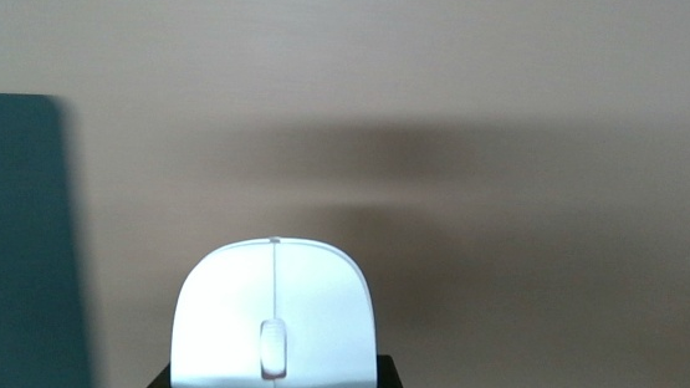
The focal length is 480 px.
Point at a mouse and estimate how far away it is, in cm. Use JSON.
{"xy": [275, 330], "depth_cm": 13.4}
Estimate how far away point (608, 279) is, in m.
0.255
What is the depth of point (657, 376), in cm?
26.8
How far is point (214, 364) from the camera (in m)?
0.134
